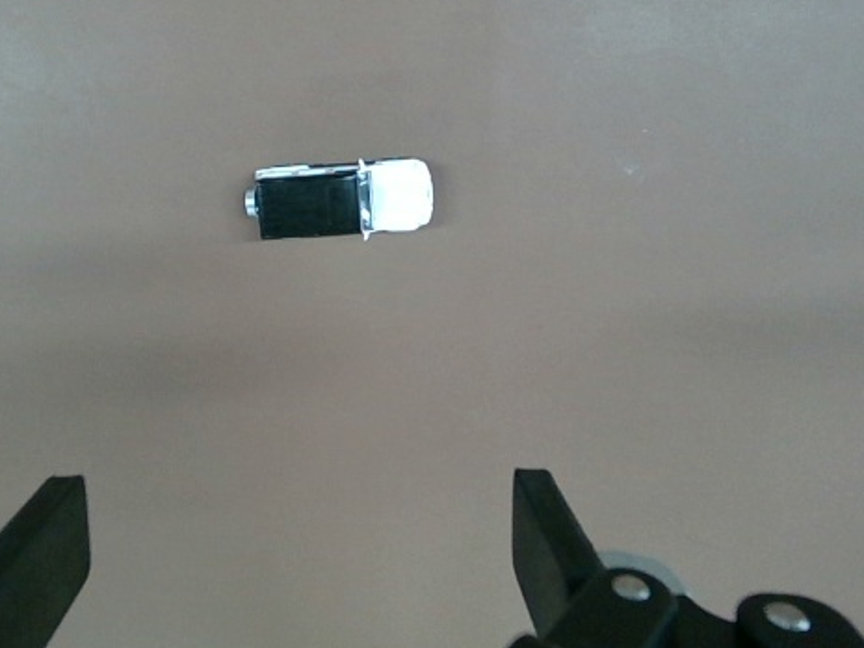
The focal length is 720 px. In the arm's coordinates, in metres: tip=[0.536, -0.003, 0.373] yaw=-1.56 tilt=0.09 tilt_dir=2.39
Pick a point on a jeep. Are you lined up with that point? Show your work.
Jeep: pixel (344, 203)
Where the gripper would land: (366, 230)
Offset right in the image ≈ -0.014 m
Offset up in the image ≈ 0.020 m
Image right, in the arm's axes = (cos(yaw), sin(yaw)) = (cos(-1.56), sin(-1.56)) = (0.011, -1.000)
Image up, in the arm's axes = (-sin(yaw), cos(yaw)) = (1.000, 0.011)
Move = offset right · image right + offset up · image up = -0.014 · (0.011, -1.000) + 0.020 · (1.000, 0.011) = (0.020, 0.014) m
Goal = tip + move = (0.536, -0.003) + (0.020, 0.014) = (0.556, 0.011) m
Length of the move = √(0.020² + 0.014²) = 0.024 m
Lined up (within 0.02 m)? 0.024 ≥ 0.02, so no
